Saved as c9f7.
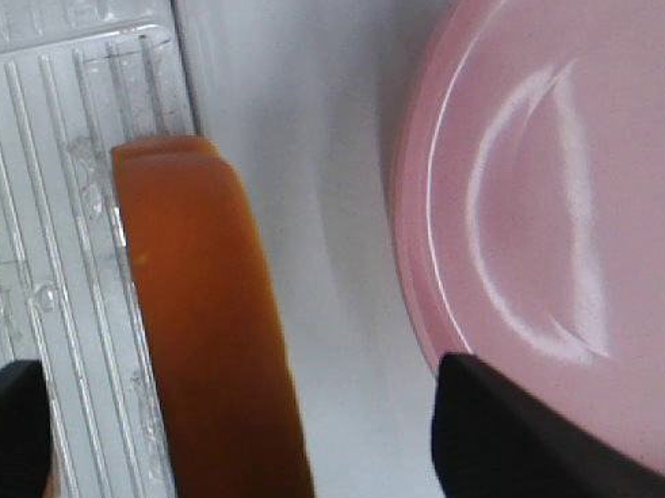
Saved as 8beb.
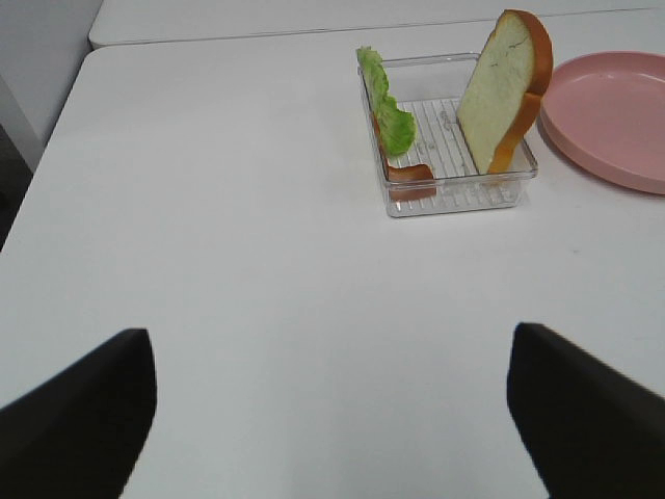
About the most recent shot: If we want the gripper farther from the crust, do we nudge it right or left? left
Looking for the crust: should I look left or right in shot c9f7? left
